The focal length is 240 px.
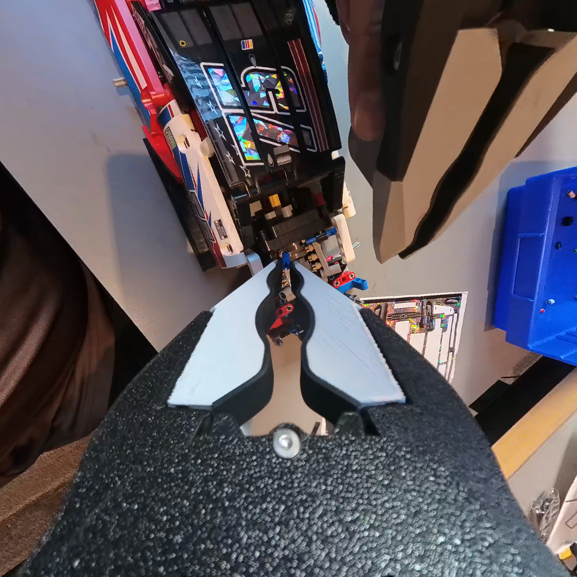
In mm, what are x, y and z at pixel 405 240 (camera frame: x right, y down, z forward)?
(59, -24, 122)

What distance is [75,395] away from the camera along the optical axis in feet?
0.81

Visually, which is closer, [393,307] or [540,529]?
[393,307]

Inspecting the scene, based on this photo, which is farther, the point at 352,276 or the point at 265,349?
the point at 352,276

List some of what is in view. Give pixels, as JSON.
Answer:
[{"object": "small blue pin", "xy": [285, 261]}]

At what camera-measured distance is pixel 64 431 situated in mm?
258

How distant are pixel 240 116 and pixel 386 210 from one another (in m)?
0.09

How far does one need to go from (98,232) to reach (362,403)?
199 mm

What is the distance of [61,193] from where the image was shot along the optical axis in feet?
0.52

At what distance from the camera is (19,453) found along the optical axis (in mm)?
241

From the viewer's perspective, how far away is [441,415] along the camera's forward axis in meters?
0.06

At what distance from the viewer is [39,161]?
0.500 feet

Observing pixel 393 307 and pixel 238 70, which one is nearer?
pixel 238 70

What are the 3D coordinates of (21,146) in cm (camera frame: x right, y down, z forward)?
(-16.4, -8.7, 14.8)

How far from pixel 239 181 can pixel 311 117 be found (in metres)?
0.06

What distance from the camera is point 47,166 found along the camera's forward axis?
0.15 metres

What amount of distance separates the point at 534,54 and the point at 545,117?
0.095 ft

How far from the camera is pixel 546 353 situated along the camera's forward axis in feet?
0.94
